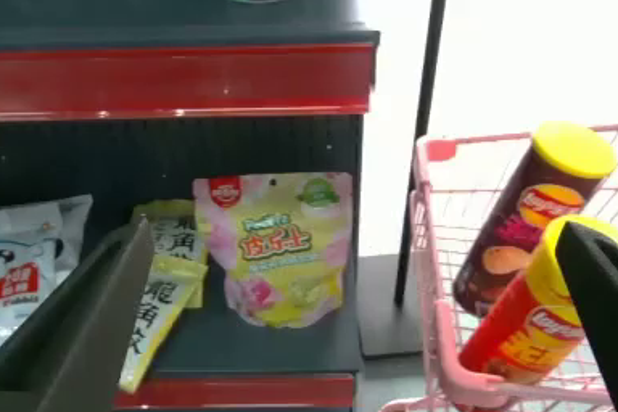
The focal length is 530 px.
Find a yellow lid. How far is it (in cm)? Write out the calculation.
Location: (568, 145)
Edges: (537, 130), (611, 168)
Size in the image = sqrt((611 - 537)^2 + (168 - 130)^2) = 83 px
True size: about 6.4 cm
Depth = focal length * true size / size in the image = 530 * 6.4 / 83 = 40.9 cm
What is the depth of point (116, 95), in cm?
32.3
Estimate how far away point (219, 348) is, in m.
0.659
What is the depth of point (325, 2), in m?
0.334
